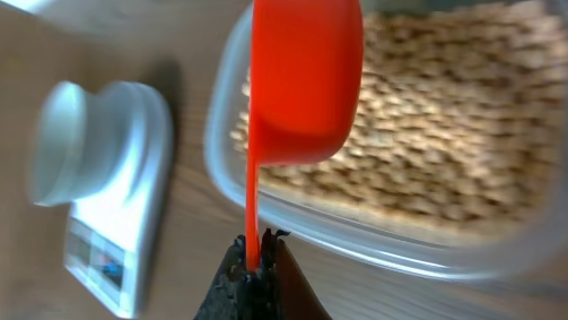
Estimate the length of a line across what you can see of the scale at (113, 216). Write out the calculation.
Real size ≈ 22.2 cm
Edges: (98, 299), (140, 84)
Apparent size = √((140 − 98)² + (299 − 84)²) = 219 px
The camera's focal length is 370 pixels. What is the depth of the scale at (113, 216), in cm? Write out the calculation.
Depth = focal length × real size ÷ apparent size = 370 × 22.2 ÷ 219 = 37.5 cm
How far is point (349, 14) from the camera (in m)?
0.095
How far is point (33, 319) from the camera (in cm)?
51.6
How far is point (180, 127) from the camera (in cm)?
35.7
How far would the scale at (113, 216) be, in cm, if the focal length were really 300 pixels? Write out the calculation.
Depth = focal length × real size ÷ apparent size = 300 × 22.2 ÷ 219 = 30.4 cm
